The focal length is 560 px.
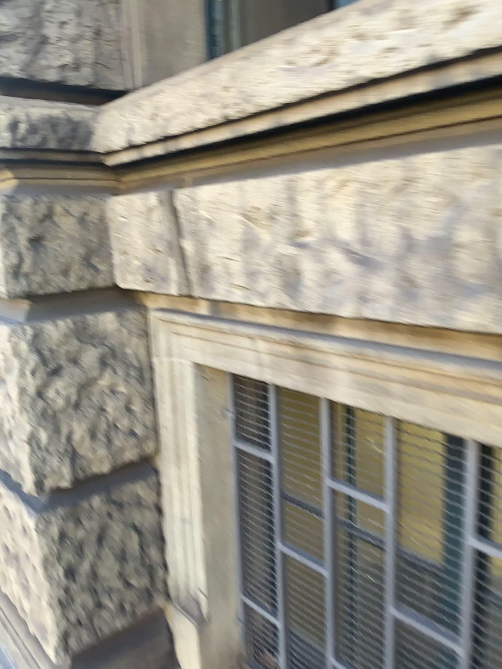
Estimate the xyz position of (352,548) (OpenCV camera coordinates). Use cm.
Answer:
(24, 53, 132)

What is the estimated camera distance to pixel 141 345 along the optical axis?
1.57 m

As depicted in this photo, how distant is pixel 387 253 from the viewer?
33.8 inches

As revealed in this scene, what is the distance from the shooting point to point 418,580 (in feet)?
3.95

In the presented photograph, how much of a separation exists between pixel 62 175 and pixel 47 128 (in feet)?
0.49

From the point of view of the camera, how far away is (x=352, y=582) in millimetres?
1331

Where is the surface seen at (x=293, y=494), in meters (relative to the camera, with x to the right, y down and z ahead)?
(0.11, 0.43, 1.43)

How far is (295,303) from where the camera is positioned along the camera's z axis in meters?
1.01

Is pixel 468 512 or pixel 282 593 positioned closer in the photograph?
pixel 468 512

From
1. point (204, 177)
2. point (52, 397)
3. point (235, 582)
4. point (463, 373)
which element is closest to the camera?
point (463, 373)

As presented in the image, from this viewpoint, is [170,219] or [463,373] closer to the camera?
[463,373]

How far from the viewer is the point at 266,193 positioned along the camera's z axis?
3.41ft

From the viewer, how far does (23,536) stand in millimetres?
1663

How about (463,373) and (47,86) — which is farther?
(47,86)

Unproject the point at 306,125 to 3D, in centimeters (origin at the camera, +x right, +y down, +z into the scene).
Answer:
(10, -36, 98)

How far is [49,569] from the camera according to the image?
1.51 m

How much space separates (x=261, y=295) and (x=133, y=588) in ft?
3.73

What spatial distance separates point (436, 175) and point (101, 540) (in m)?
1.37

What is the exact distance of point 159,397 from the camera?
61.4 inches

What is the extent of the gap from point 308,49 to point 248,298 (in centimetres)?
46

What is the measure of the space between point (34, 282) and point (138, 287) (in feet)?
0.85

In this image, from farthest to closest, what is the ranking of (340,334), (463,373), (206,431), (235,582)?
(235,582) → (206,431) → (340,334) → (463,373)

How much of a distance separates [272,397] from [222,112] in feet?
2.21
